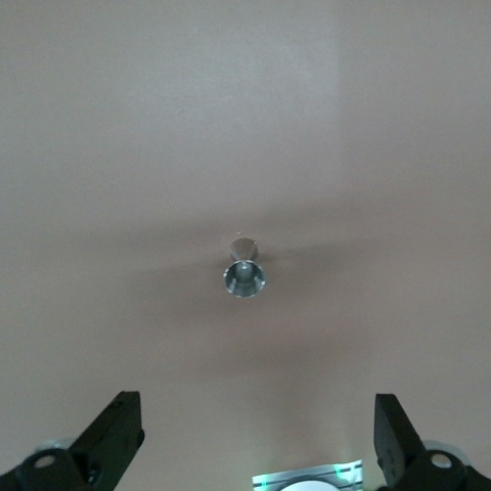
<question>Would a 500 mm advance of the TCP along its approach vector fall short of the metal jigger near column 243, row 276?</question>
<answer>no</answer>
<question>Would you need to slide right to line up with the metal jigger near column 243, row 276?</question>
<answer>no</answer>
